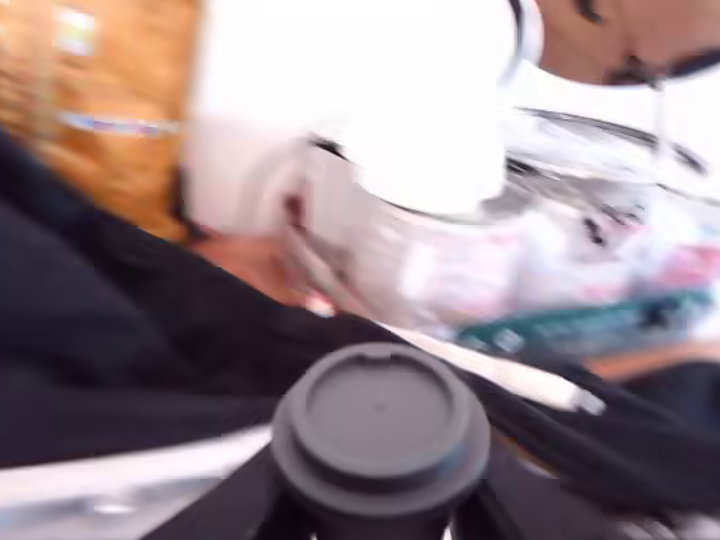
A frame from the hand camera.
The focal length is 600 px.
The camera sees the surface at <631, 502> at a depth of 12 in.
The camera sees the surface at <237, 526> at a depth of 3 in.
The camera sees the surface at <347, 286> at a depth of 18 in.
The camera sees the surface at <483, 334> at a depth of 17 in.
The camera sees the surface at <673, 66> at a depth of 19 in.
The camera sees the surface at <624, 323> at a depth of 19 in.
